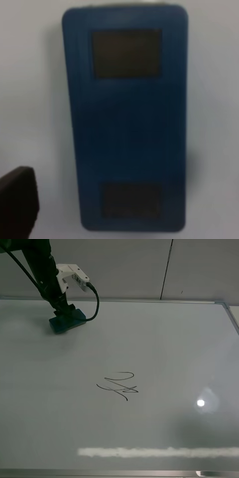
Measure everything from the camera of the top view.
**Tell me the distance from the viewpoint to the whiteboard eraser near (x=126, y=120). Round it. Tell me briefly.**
0.13 m, roughly.

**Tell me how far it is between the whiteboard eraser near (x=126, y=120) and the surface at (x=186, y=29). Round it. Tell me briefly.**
About 0.04 m, straight-line.

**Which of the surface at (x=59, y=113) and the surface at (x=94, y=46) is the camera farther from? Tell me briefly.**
The surface at (x=59, y=113), by depth.

